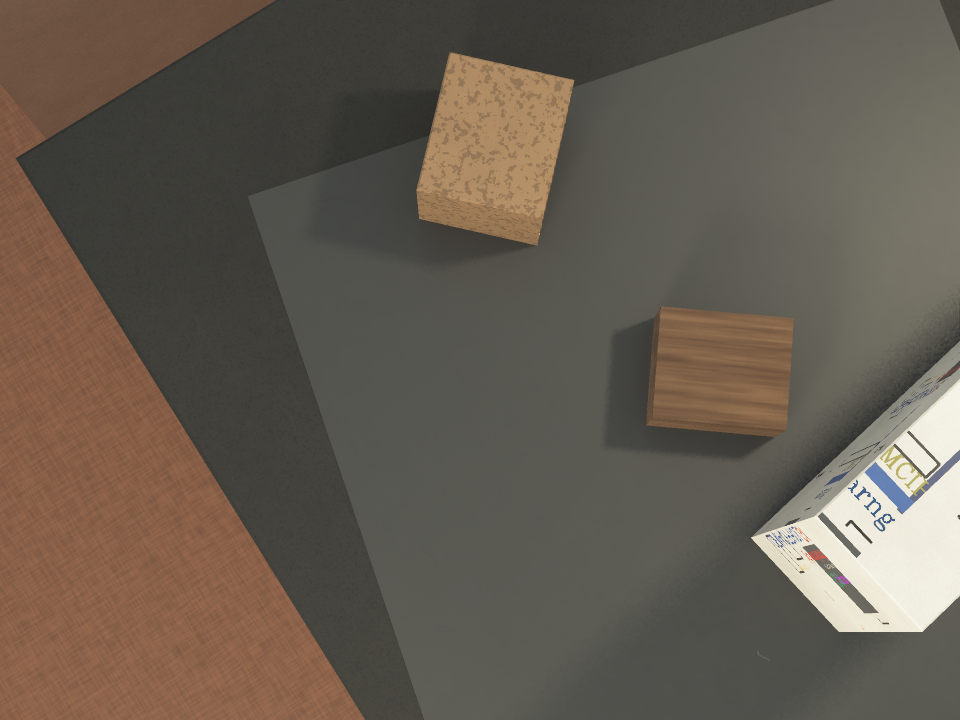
Query: In the real world, how long is the box near (493,148)?
Result: Roughly 82 millimeters.
Query: How wide is the block near (720,372) where the fingers would close on it?
Result: Roughly 65 millimeters.
Query: Compared to 40 millimeters, is the box near (493,148) wider? True or false?
Result: True.
